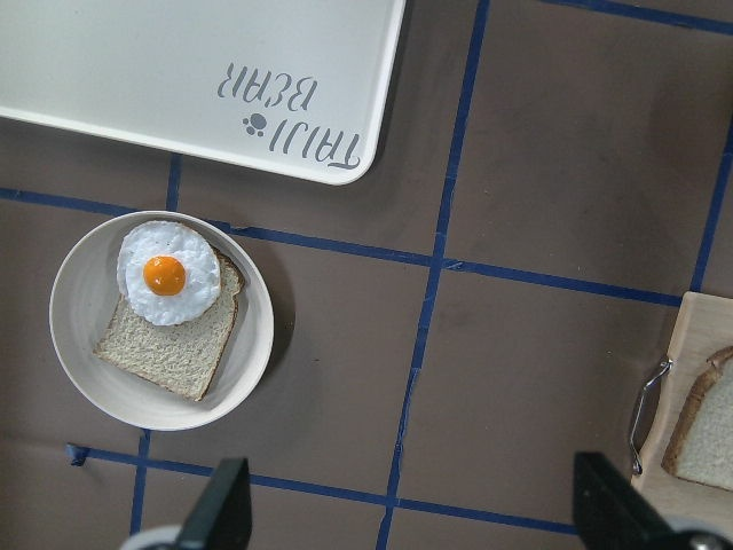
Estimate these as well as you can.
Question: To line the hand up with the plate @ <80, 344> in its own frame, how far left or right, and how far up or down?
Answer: The gripper should go 27.4cm left and 4.1cm down.

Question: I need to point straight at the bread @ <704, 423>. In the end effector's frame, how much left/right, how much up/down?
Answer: You'd move 28.7cm right and 10.9cm down.

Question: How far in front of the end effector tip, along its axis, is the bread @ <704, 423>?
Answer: Something like 30.5cm.

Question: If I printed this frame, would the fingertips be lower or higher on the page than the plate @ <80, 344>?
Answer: The fingertips are lower in the frame.

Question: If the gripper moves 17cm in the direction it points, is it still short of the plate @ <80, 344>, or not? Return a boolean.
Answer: True

